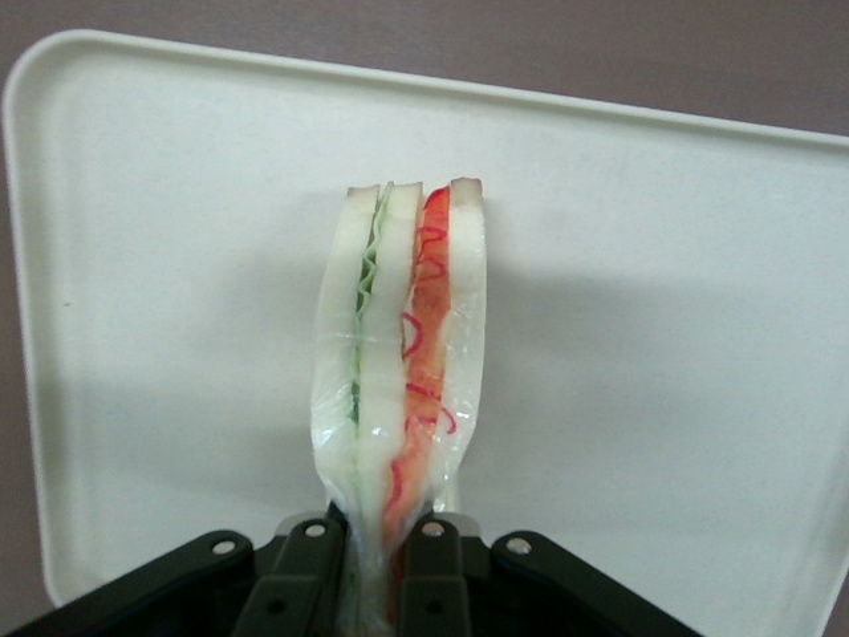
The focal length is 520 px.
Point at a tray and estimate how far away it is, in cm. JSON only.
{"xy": [690, 292], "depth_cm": 21.9}
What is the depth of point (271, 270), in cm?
21.2
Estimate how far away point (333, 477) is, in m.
0.127
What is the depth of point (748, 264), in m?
0.216
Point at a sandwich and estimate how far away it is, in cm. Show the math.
Location: (399, 397)
Edges: (310, 401), (477, 411)
Apparent span = √((477 - 310)² + (411 - 401)²) = 167 px
Physical span ≈ 4.4 cm
Depth = focal length · physical span / apparent span = 520 · 4.4 / 167 = 13.7 cm
